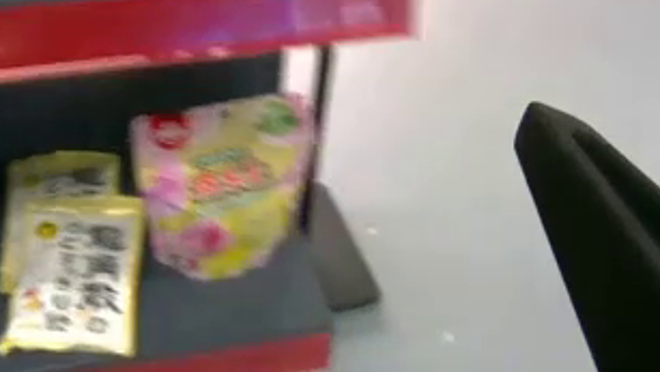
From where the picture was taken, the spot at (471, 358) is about 1.387 m away.
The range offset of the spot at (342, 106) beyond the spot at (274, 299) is 1.024 m.
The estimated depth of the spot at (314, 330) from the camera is 0.735 m.
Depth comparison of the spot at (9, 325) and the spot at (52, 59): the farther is the spot at (9, 325).
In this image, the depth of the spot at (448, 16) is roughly 2.083 m.
